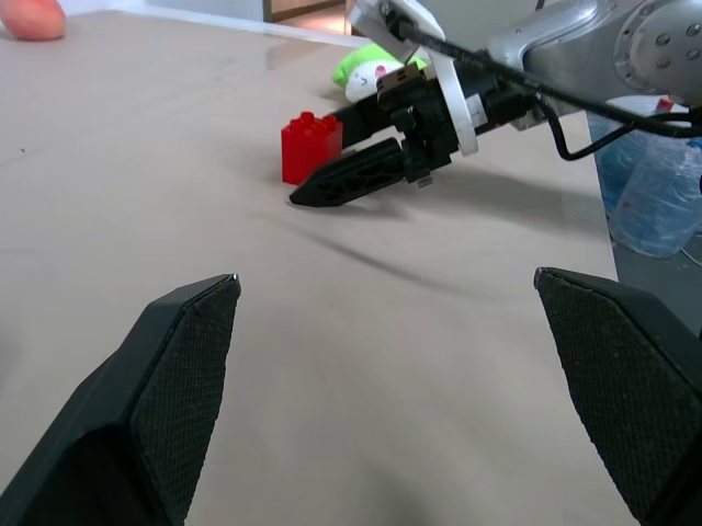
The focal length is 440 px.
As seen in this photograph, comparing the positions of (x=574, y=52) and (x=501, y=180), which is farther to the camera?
(x=501, y=180)

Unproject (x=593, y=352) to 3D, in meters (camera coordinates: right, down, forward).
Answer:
(0.044, 0.016, 0.078)

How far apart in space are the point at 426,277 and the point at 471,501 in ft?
0.365

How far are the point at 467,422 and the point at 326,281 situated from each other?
0.308 ft

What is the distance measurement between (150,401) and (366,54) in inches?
15.90

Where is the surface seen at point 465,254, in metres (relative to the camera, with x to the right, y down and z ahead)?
(0.063, -0.004, 0.240)

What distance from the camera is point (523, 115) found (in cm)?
24.6

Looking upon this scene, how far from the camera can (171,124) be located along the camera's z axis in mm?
355

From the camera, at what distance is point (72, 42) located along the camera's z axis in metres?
0.547

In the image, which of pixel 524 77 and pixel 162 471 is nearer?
pixel 162 471

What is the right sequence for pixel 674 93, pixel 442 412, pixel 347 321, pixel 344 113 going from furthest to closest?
1. pixel 344 113
2. pixel 674 93
3. pixel 347 321
4. pixel 442 412

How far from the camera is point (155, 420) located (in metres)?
0.061

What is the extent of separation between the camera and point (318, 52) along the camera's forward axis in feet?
1.949

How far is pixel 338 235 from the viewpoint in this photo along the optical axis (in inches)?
9.67

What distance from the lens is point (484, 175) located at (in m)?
0.318

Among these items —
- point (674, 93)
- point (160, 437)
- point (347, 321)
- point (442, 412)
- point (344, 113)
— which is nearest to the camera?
point (160, 437)

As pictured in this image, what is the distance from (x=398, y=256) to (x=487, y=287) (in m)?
0.048

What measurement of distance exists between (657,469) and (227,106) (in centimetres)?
40.9

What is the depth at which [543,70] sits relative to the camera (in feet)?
0.783

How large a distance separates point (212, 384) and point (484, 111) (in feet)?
0.706

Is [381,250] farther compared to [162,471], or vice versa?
[381,250]

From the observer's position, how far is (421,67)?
251mm

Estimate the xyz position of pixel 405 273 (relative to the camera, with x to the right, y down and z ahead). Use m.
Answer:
(0.027, 0.006, 0.222)
